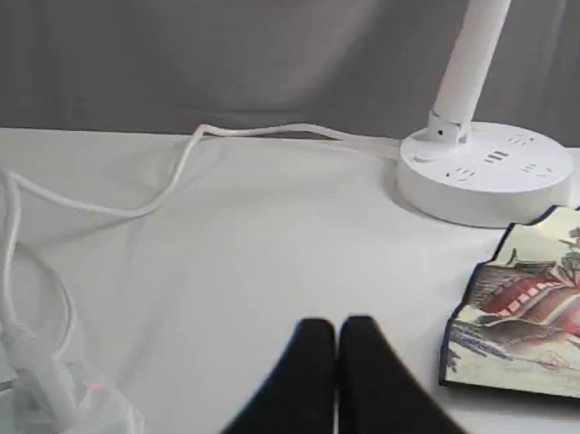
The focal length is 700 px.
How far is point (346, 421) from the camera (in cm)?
9.2
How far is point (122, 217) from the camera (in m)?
0.571
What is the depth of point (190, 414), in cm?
38.0
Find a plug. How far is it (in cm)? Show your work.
Location: (50, 382)
Opposite edges: (41, 337), (58, 432)
Size in the image = sqrt((58 - 41)^2 + (432 - 337)^2) = 97 px
Physical size: about 4.5 cm
Distance = focal length * physical size / size in the image = 700 * 4.5 / 97 = 32.5 cm
